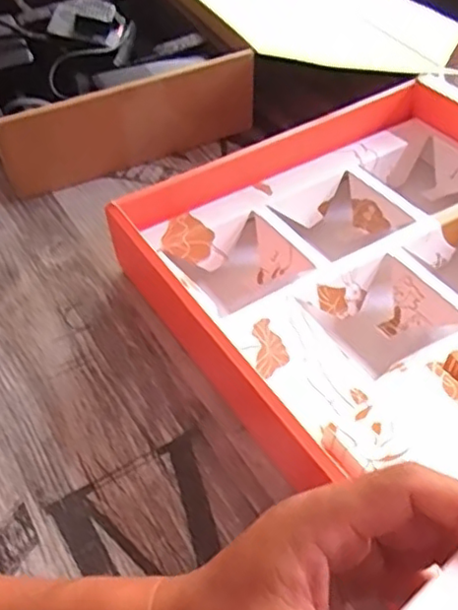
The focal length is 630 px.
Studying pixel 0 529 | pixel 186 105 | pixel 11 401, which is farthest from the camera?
pixel 186 105

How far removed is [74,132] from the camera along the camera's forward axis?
23.78 inches

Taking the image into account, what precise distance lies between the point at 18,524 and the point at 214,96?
44.9 cm

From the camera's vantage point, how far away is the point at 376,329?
1.558 feet

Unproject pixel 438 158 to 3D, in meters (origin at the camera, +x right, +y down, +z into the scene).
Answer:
(0.190, -0.132, 0.596)

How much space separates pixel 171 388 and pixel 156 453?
2.14 inches

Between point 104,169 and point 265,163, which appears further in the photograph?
point 104,169

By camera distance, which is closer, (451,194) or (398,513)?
(398,513)

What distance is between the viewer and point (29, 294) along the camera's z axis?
531mm

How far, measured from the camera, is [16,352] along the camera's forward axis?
0.489 m

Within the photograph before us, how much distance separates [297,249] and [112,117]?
0.242 m

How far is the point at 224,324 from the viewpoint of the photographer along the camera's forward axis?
0.445m

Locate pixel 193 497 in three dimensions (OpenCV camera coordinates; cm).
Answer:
(-2.3, 12.4, 40.0)

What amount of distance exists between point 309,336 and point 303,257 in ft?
0.278

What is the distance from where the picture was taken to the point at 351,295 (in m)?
0.482

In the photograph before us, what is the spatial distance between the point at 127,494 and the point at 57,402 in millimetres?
94

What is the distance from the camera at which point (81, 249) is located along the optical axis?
56.1 centimetres

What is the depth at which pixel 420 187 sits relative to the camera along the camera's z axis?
0.597 m

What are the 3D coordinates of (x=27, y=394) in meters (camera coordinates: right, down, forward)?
(-0.150, 0.067, 0.458)

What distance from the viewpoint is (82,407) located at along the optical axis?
448 millimetres

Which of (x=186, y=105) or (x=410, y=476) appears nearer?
(x=410, y=476)

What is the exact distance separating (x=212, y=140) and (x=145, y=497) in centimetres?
41.5

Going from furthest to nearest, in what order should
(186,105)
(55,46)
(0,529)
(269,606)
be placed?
(55,46)
(186,105)
(0,529)
(269,606)
